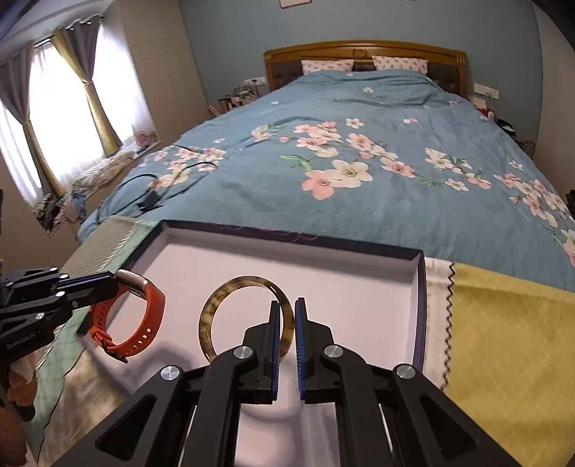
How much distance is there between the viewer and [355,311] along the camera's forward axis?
17.5 cm

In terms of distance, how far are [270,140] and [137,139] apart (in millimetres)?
2295

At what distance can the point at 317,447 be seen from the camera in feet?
0.334

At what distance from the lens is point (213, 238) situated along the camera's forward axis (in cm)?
25.6

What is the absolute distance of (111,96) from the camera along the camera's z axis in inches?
64.05

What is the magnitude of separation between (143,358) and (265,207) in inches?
12.65

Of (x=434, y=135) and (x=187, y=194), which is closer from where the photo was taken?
(x=187, y=194)

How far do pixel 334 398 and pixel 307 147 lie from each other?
539 mm

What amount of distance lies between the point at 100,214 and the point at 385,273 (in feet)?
3.365

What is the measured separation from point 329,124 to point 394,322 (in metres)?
0.664

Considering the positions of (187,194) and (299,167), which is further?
(187,194)

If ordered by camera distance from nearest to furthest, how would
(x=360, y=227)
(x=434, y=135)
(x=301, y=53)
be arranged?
1. (x=360, y=227)
2. (x=434, y=135)
3. (x=301, y=53)

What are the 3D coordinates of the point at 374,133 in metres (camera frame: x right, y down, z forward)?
(0.275, -0.323, 0.664)

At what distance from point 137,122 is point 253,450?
112.47 inches

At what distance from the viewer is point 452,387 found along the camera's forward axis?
4.27 inches

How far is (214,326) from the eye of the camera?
0.185m

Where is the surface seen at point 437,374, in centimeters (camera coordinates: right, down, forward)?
(11.0, 9.9, 12.0)

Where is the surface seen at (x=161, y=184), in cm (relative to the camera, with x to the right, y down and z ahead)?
(-42.1, -17.0, 69.8)

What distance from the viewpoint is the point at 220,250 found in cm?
25.5

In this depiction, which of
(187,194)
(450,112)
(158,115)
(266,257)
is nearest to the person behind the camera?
(266,257)

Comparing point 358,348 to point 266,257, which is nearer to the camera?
point 358,348

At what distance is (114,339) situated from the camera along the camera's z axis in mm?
183

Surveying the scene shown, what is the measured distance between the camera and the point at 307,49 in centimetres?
161.0
